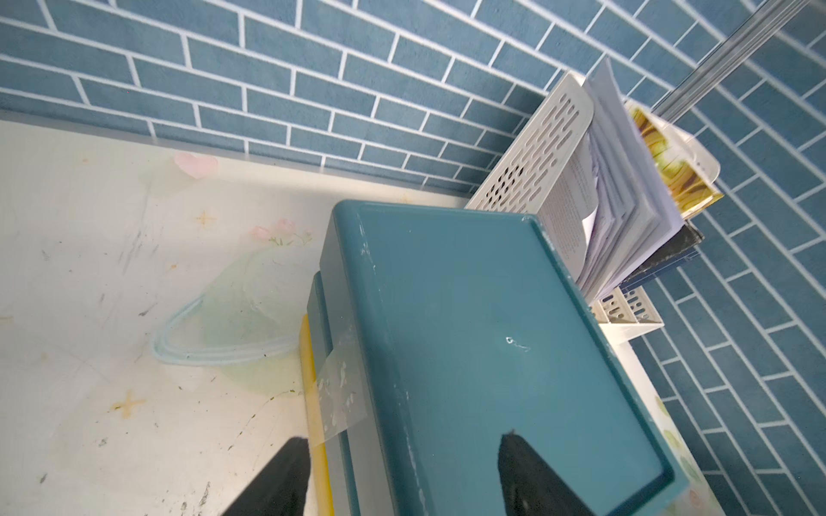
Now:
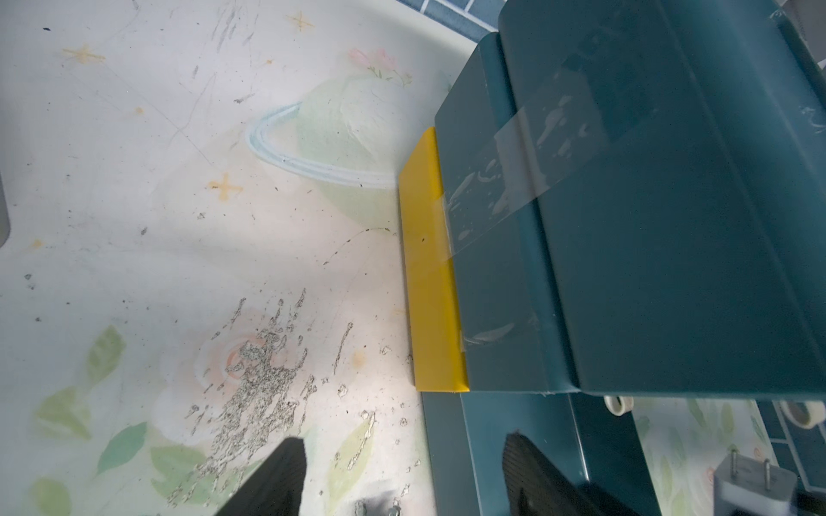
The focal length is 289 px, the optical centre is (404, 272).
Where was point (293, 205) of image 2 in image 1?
[196, 399]
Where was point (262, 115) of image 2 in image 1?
[165, 320]
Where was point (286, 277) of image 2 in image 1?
[190, 478]
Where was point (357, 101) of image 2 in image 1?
[259, 274]
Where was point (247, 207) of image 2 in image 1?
[149, 418]
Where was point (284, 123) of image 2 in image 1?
[187, 320]
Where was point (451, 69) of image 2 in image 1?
hidden
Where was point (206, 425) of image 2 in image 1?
out of view
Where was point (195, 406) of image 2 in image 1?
out of view
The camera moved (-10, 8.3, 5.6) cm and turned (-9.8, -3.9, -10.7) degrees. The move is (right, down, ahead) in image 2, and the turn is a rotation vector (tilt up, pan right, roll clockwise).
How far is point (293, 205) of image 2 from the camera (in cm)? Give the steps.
Same point in image 1: (196, 399)
Lens distortion: small, but non-square pixels can throw off triangulation
Depth by eye ≈ 25.7 cm
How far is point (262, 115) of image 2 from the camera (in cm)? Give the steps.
Same point in image 1: (165, 320)
Lens distortion: small, but non-square pixels can throw off triangulation
Depth by eye ≈ 27.0 cm
